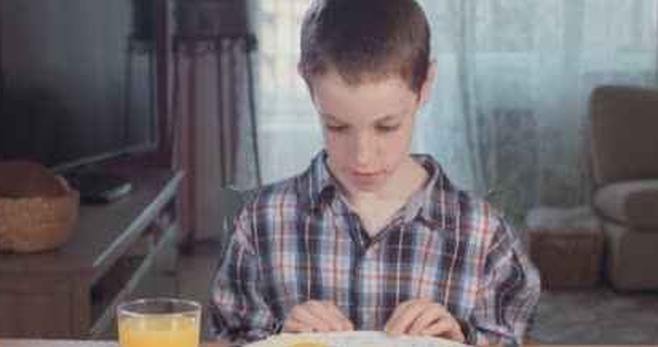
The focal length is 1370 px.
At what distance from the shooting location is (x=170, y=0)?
5891mm

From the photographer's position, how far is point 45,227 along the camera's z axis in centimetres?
308

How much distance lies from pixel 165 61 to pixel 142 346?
4.63m

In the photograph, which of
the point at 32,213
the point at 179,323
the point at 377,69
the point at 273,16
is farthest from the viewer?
the point at 273,16

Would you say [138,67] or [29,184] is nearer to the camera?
[29,184]

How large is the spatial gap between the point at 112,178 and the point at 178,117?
1.84 m

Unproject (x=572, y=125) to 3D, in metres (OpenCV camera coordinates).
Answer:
(1.13, -0.22, 6.32)

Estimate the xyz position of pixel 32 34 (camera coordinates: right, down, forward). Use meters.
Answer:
(-0.82, -0.38, 3.79)

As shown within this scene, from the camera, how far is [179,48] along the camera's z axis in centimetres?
602

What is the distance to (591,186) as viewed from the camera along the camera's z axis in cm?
578

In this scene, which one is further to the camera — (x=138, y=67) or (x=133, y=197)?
(x=138, y=67)

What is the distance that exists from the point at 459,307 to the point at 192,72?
182 inches

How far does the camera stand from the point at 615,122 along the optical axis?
5.70 meters

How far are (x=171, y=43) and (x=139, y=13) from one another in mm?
1059

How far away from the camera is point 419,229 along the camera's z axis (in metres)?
1.72

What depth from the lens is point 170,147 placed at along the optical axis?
5701 millimetres

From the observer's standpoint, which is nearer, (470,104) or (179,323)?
(179,323)

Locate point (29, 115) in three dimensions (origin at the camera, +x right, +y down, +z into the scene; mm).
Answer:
(-820, -158, 3769)

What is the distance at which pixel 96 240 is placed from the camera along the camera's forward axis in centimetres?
328

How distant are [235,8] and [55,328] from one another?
2.85m

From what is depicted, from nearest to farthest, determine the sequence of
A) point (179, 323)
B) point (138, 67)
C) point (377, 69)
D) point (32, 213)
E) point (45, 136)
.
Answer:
point (179, 323), point (377, 69), point (32, 213), point (45, 136), point (138, 67)

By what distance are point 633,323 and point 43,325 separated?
245cm

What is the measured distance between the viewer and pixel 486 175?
6379 mm
